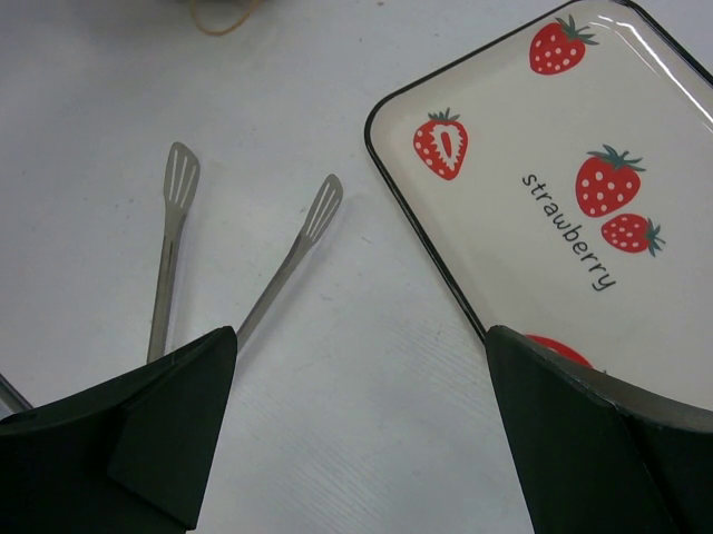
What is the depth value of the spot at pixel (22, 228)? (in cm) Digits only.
41.8
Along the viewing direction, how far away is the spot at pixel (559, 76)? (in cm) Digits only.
37.8
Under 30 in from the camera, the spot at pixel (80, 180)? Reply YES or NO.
YES.
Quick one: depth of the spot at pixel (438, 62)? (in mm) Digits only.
405
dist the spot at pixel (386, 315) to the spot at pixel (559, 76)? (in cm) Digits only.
25.8
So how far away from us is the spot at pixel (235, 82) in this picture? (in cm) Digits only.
43.3
